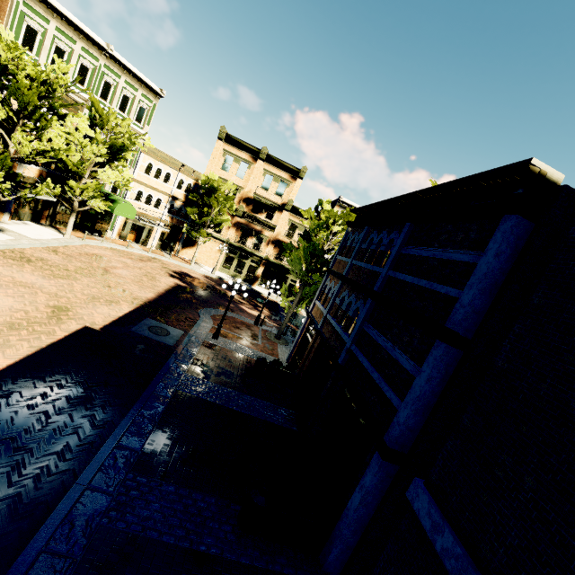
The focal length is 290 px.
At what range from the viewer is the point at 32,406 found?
7.56 metres

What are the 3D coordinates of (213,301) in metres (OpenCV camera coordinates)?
(-6.01, 1.13, 23.33)

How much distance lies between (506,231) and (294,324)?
22440 mm

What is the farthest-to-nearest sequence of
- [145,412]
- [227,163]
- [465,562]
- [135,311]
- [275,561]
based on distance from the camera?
[227,163] → [135,311] → [145,412] → [275,561] → [465,562]

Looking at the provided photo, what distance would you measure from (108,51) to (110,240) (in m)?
14.8

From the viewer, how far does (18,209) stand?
20.6 metres

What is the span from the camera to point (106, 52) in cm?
2141

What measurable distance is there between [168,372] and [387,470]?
8526 mm

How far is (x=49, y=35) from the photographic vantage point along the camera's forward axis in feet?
61.8

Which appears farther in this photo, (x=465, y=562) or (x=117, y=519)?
(x=117, y=519)

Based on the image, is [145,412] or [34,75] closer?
[145,412]

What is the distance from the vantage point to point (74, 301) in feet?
44.9

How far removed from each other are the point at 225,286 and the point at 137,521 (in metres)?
10.9

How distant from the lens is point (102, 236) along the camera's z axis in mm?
27438

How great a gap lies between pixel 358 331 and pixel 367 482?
456 centimetres

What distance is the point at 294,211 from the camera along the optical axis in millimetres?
34875

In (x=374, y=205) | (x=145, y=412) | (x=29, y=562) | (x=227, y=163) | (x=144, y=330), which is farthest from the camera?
(x=227, y=163)

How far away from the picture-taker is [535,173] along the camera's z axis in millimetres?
5336

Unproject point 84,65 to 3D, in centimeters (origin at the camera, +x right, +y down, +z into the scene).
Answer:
(-1488, -1633, 2111)

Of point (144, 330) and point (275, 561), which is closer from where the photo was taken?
point (275, 561)

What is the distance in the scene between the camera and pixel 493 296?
18.7 feet

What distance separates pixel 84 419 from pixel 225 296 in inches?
732

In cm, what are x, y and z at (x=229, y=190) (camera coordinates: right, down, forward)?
(-633, -1064, 3139)
